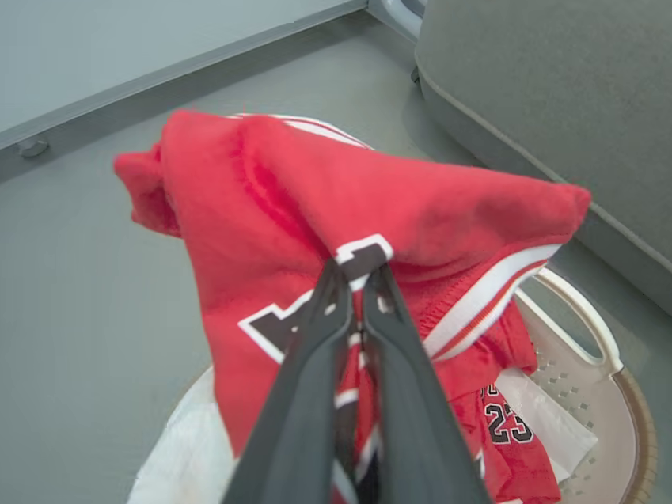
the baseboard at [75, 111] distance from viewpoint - 19.0 inches
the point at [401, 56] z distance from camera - 26.4 inches
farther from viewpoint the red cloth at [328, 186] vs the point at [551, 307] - The point at [551, 307]
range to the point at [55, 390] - 15.1 inches
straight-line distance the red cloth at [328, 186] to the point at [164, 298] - 15.3 inches
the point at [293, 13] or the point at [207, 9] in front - The point at [207, 9]
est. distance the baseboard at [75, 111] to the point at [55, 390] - 13.2 inches
